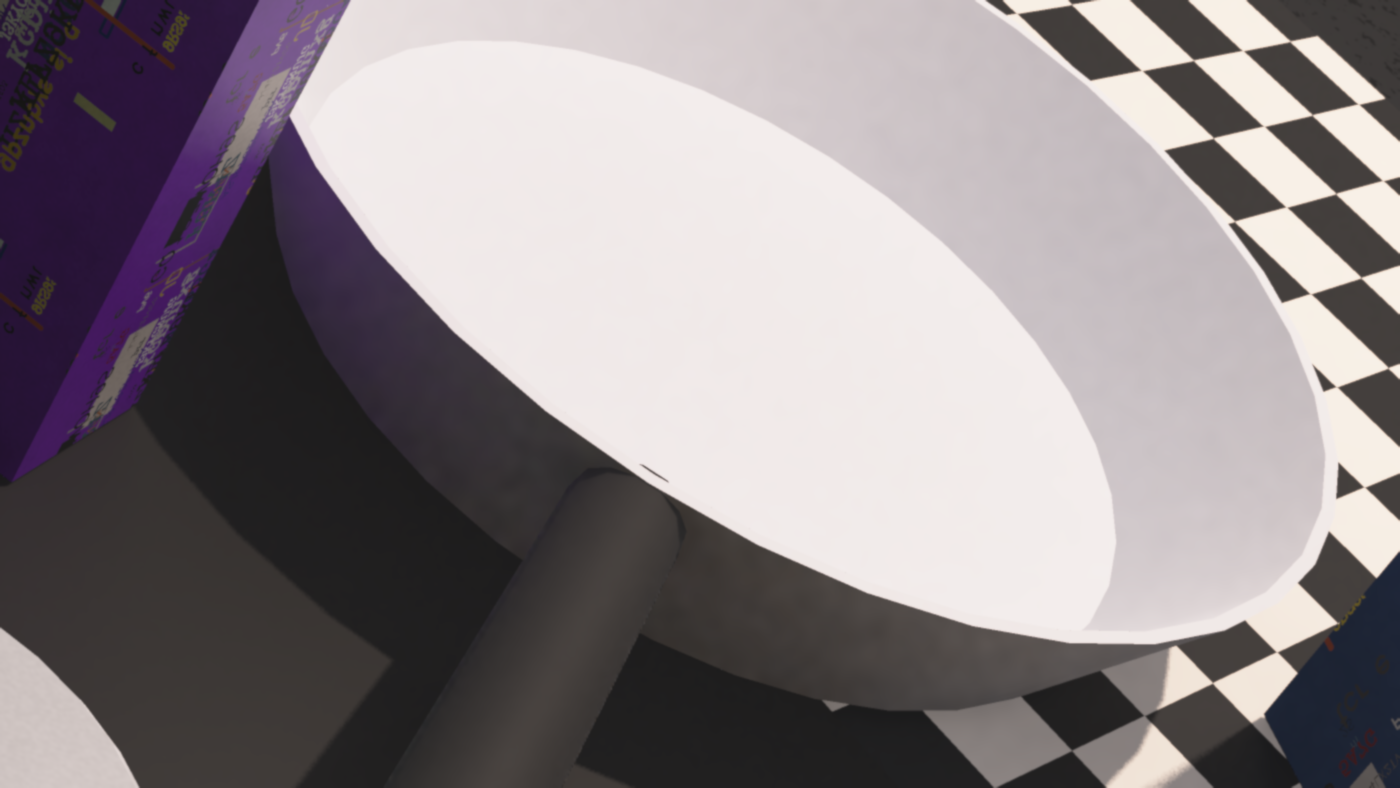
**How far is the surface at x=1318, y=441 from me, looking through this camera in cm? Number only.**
69.7

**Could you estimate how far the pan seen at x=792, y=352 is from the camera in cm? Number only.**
70.4

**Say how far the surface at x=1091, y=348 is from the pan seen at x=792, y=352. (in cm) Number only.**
8.0

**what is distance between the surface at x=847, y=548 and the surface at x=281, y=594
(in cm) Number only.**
13.0

